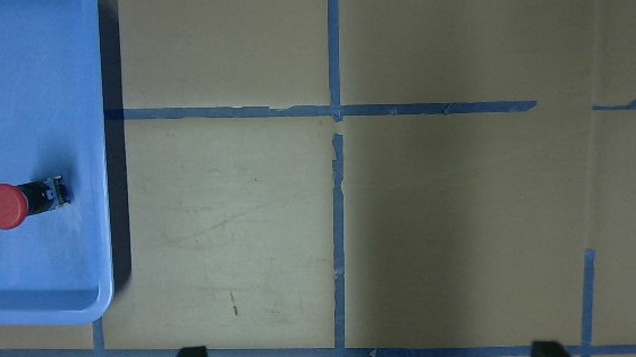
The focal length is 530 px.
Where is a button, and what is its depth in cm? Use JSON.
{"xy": [20, 202], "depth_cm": 43.4}
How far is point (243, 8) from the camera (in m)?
0.48
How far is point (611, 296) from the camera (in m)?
0.51
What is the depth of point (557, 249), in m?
0.50
